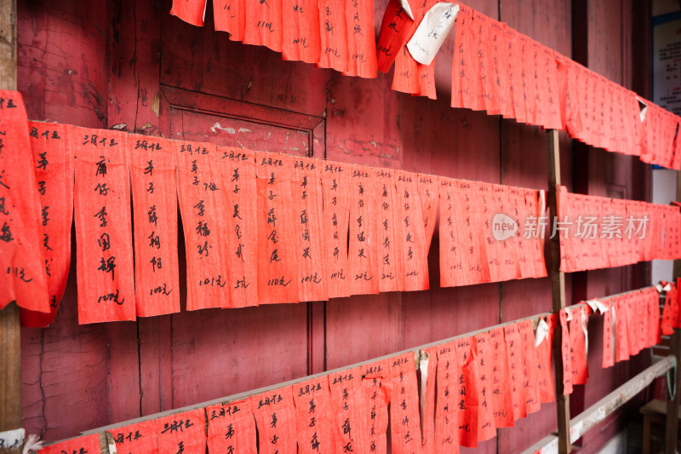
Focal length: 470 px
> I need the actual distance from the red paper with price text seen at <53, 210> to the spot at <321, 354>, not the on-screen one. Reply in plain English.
The vector from the red paper with price text seen at <53, 210> to the spot at <321, 354> has a length of 62 cm.
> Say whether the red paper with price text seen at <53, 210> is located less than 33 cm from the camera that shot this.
No.
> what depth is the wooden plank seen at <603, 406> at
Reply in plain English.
The wooden plank seen at <603, 406> sits 163 cm from the camera.
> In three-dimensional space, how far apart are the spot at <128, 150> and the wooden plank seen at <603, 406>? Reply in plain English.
A string stretched from the spot at <128, 150> to the wooden plank seen at <603, 406> would measure 171 cm.
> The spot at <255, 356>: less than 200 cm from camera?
Yes.
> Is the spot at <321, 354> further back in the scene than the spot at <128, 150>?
Yes.
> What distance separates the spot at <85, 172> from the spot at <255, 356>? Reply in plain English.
The straight-line distance between the spot at <85, 172> and the spot at <255, 356> is 48 cm.
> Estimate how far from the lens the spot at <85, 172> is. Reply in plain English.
In camera coordinates, the spot at <85, 172> has a depth of 68 cm.
